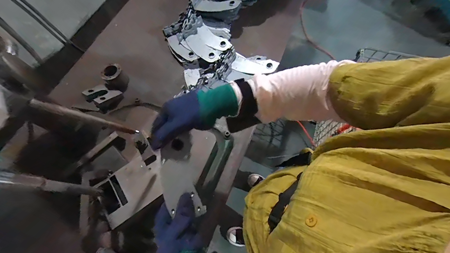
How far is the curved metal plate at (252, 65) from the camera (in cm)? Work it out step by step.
Opposite edges: (232, 62), (276, 68)
True size ≈ 16.7 cm
Size in pixels = √((276 − 232)² + (68 − 62)²) = 44 px
Focal length ≈ 200 px
Depth = focal length × true size / size in pixels = 200 × 16.7 / 44 = 75.9 cm
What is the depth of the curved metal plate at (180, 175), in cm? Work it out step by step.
Opposite edges: (179, 135), (196, 216)
True size ≈ 15.5 cm
Size in pixels = √((196 − 179)² + (216 − 135)²) = 83 px
Depth = focal length × true size / size in pixels = 200 × 15.5 / 83 = 37.3 cm
